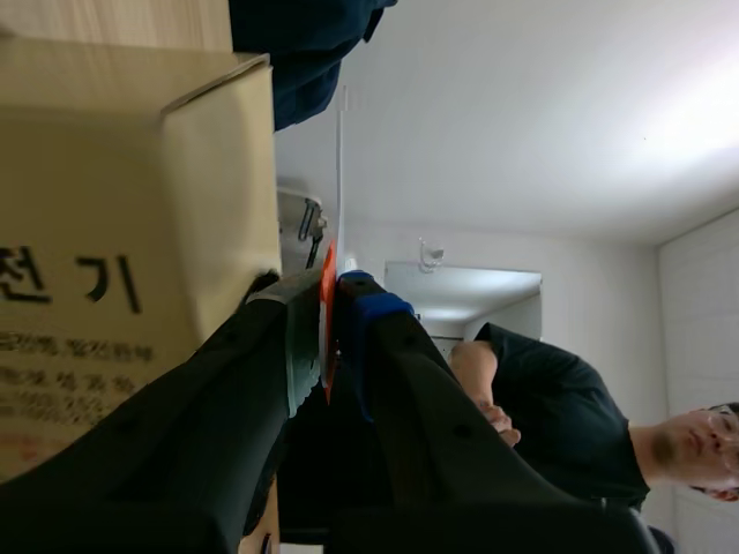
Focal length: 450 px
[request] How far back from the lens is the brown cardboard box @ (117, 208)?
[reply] The camera sees the brown cardboard box @ (117, 208) at a depth of 0.12 meters.
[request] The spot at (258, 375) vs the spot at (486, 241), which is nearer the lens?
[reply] Of the spot at (258, 375) and the spot at (486, 241), the lower depth value goes to the spot at (258, 375).
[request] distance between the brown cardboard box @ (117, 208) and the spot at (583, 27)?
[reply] The actual distance between the brown cardboard box @ (117, 208) and the spot at (583, 27) is close to 1.28 meters.
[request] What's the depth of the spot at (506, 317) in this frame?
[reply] From where the picture was taken, the spot at (506, 317) is about 2.87 meters away.
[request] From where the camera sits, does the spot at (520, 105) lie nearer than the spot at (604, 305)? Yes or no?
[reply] yes
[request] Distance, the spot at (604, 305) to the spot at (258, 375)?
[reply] In the real scene, the spot at (604, 305) and the spot at (258, 375) are separated by 2.65 meters, point to point.
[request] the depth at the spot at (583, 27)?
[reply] The camera depth at the spot at (583, 27) is 1.10 meters.
